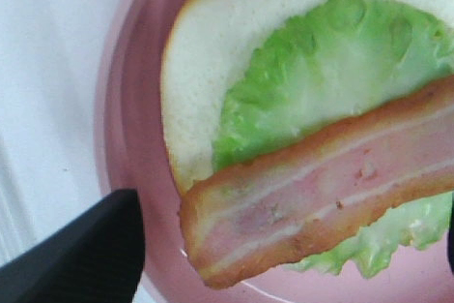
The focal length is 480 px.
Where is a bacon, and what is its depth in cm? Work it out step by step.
Position in the image: (272, 210)
Opposite edges: (325, 127), (365, 225)
Span in the image = sqrt((365 - 325)^2 + (225 - 127)^2) = 106 px
Real span: about 4.1 cm
Distance from the camera = focal length * real span / span in the image = 480 * 4.1 / 106 = 18.6 cm
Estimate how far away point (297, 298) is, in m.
0.216
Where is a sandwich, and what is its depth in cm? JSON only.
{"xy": [330, 106], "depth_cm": 17.9}
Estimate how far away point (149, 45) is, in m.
0.172
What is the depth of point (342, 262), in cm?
20.0
